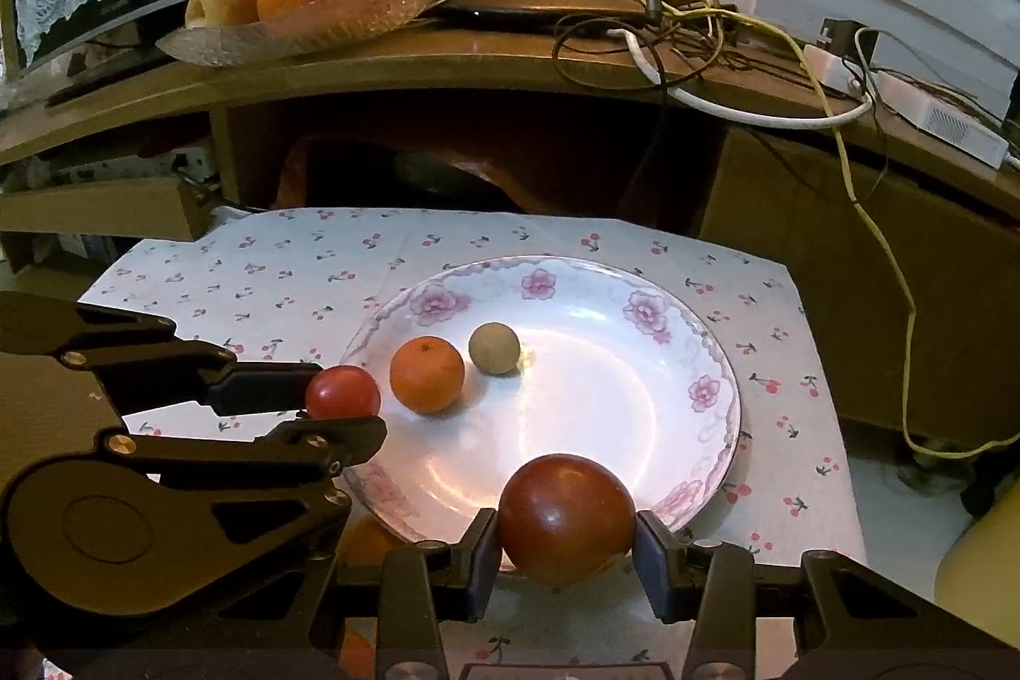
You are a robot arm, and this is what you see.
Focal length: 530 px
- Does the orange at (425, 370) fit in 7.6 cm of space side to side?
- Yes.
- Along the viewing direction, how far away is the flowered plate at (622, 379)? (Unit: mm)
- The depth is 265 mm.
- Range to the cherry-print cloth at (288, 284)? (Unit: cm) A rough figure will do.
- 32 cm from the camera.
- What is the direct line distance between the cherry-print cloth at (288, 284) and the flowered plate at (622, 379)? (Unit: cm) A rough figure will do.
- About 24 cm.
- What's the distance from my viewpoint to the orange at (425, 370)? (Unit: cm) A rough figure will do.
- Estimated at 23 cm.
